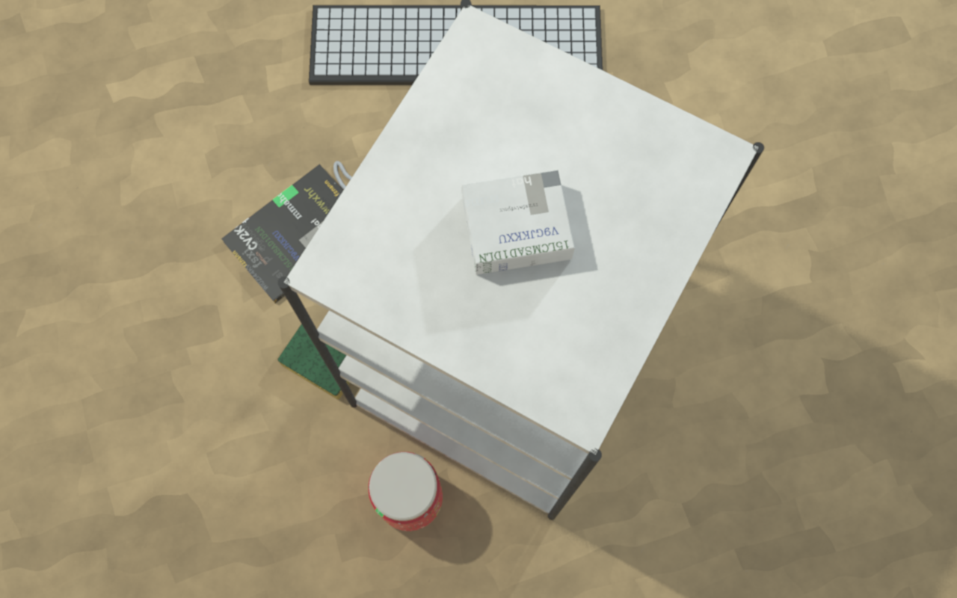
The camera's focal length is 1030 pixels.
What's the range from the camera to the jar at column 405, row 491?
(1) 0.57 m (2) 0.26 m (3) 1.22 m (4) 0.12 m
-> 3
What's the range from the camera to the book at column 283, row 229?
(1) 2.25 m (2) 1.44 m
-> 2
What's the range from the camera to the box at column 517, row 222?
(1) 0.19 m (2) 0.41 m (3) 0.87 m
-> 3
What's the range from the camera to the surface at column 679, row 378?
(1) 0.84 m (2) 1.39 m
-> 2
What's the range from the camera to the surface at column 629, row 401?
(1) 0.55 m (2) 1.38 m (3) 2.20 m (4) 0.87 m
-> 2
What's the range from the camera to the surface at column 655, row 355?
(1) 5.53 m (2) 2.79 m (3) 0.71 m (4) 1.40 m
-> 4
